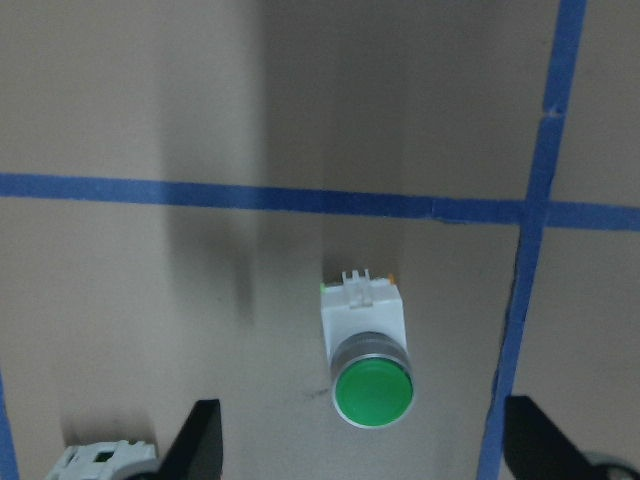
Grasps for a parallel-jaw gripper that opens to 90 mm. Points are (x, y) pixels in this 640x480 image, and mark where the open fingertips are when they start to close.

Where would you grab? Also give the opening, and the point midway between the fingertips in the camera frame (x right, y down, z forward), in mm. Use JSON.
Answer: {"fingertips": [[298, 346], [433, 325]], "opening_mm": 51, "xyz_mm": [15, 37, 174]}

